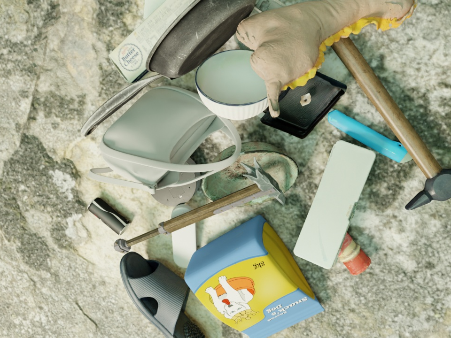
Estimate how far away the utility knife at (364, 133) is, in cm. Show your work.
Opposite edges: (327, 115), (411, 159)
Real span parallel to the image plane ≈ 15.2 cm
Span in pixels = sqrt((411 - 327)^2 + (159 - 115)^2) = 95 px
Focal length ≈ 430 px
Distance = focal length * real span / span in pixels = 430 * 15.2 / 95 = 68.8 cm
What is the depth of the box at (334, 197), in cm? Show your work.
Opposite edges: (357, 145), (312, 263)
Real span parallel to the image plane ≈ 20.1 cm
Span in pixels = sqrt((357 - 312)^2 + (263 - 145)^2) = 126 px
Distance = focal length * real span / span in pixels = 430 * 20.1 / 126 = 68.6 cm
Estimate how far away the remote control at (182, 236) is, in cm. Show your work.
Opposite edges: (183, 203), (184, 268)
Real span parallel to the image plane ≈ 11.7 cm
Span in pixels = sqrt((184 - 183)^2 + (268 - 203)^2) = 65 px
Distance = focal length * real span / span in pixels = 430 * 11.7 / 65 = 77.4 cm
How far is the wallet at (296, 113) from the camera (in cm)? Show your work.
Opposite edges: (327, 76), (279, 130)
Real span parallel to the image plane ≈ 11.1 cm
Span in pixels = sqrt((327 - 279)^2 + (130 - 76)^2) = 72 px
Distance = focal length * real span / span in pixels = 430 * 11.1 / 72 = 66.3 cm
